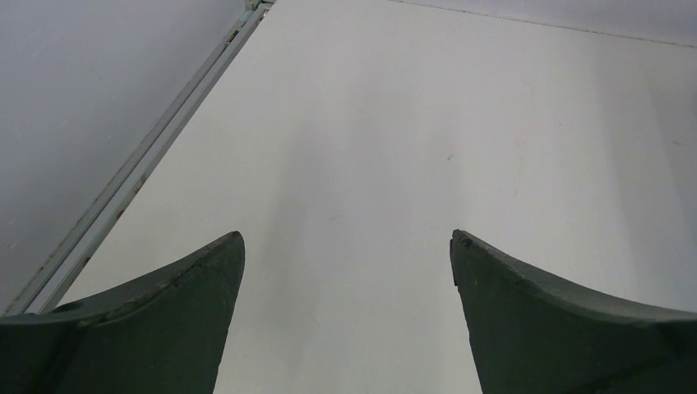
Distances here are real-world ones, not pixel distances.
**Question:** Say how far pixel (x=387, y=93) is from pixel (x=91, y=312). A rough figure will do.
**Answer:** Around 13 inches

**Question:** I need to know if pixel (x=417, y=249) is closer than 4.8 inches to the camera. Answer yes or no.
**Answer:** No

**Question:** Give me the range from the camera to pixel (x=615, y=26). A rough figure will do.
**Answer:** Around 17 inches

